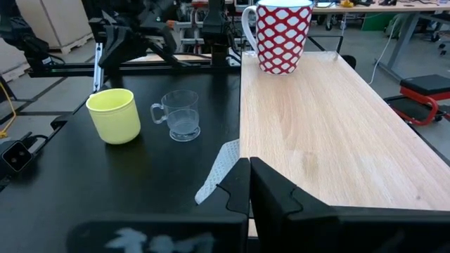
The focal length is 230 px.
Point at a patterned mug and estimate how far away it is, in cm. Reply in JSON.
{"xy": [283, 15], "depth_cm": 30.9}
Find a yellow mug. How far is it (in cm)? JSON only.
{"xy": [117, 112], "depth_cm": 42.3}
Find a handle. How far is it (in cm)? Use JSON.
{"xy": [252, 44], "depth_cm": 39.7}
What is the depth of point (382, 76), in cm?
312.1
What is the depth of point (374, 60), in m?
3.591
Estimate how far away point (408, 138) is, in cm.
24.6
